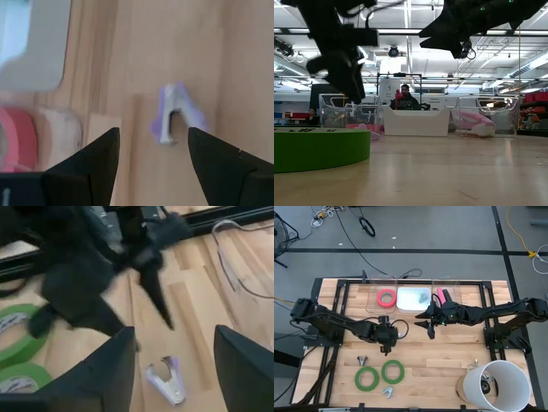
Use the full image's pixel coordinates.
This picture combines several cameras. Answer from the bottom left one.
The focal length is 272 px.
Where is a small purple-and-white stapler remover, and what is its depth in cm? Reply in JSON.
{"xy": [165, 379], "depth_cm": 33.4}
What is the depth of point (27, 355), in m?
0.393
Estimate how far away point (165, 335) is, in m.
0.386
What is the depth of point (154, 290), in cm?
25.7
